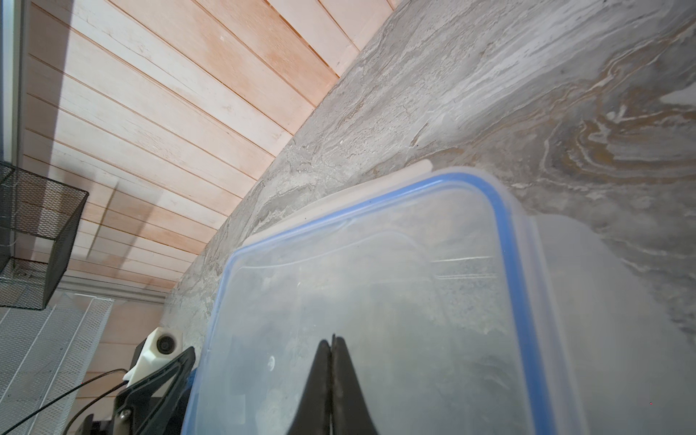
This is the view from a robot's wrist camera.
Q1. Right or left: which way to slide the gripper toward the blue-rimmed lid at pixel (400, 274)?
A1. right

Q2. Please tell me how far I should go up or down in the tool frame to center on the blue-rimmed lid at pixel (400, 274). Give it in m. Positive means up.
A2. -0.041

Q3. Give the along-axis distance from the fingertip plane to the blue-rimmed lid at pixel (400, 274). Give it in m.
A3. 0.094

